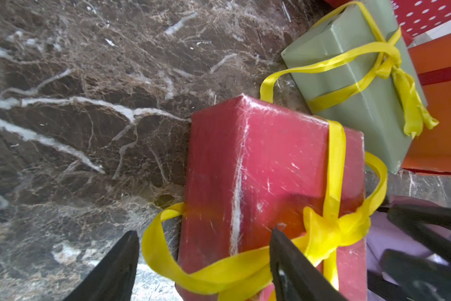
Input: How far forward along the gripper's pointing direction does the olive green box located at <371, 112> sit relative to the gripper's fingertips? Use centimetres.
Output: roughly 11.9 centimetres
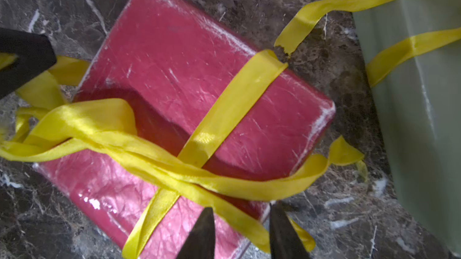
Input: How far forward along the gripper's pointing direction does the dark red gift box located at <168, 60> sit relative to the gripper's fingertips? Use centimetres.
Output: roughly 4.9 centimetres
